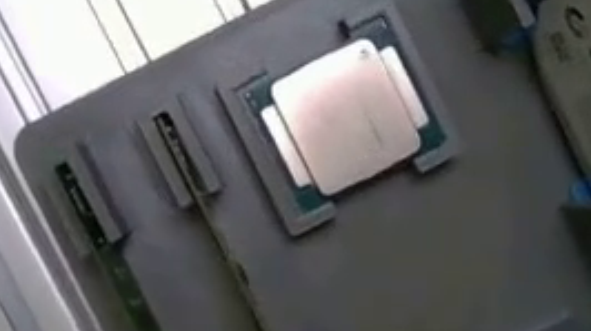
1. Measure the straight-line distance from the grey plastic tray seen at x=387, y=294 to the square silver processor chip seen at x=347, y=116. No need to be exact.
Best guess: 6 cm.
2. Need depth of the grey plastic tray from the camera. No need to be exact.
I'd say 30 cm.
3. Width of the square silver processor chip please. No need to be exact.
5 cm
